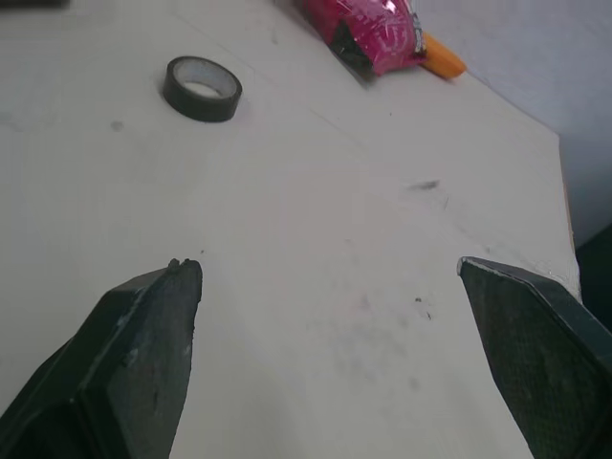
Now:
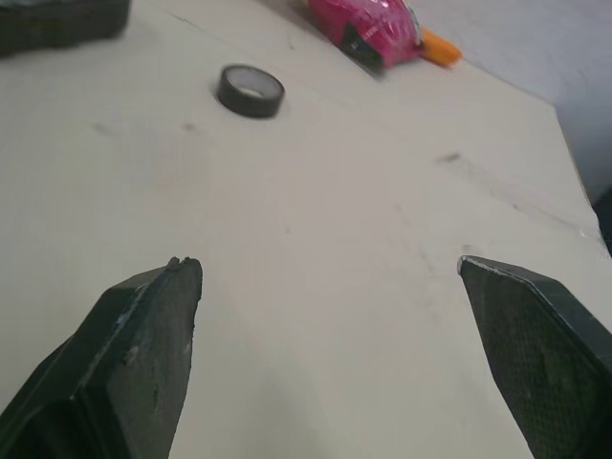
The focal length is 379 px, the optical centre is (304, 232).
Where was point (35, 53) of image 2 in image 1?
out of view
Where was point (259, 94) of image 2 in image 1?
[212, 93]
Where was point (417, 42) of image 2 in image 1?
[416, 50]
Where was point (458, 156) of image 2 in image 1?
[435, 184]
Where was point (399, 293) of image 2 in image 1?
[317, 355]
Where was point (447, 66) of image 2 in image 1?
[449, 79]
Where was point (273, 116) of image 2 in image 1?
[225, 120]
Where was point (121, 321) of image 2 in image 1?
on the gripper
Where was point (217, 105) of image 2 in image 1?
[162, 104]
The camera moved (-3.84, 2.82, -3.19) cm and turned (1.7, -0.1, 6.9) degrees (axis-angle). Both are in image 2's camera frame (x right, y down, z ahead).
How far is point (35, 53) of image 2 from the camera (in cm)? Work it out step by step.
Same point in image 1: out of view, so can't triangulate
Depth by eye ≈ 24.6 cm
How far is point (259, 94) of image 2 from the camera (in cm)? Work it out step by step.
Same point in image 1: (212, 93)
Lens distortion: small
Without the rotation = (212, 93) rotated by (-1.7, 0.1, -6.9) degrees = (198, 117)
Shift in x = 198 - 259 = -61 px
Pixels from centre = 198 - 304 = -106 px
Depth = (focal length * move right - pixels from centre * move ahead) / shift = (379 * (-3.84) - (-106) * (-3.19)) / (-61) = (-1455.36 - 338.14) / (-61) = -1793.5 / (-61) = 29.4 cm
